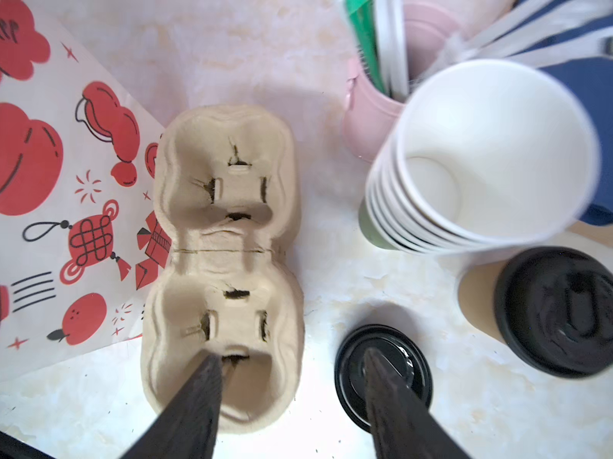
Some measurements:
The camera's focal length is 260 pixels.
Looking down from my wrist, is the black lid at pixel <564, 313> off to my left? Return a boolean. False
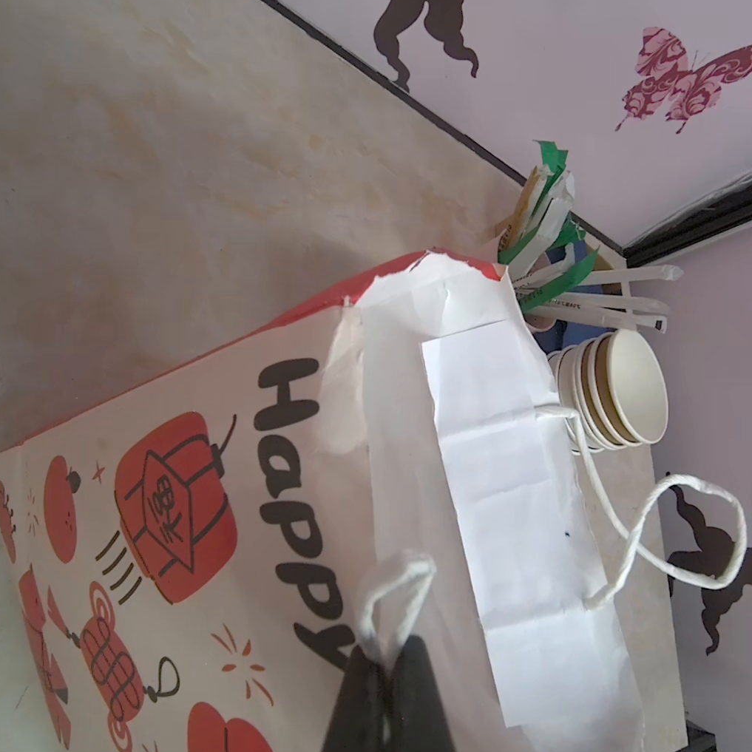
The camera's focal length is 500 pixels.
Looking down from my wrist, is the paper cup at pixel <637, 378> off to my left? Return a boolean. False
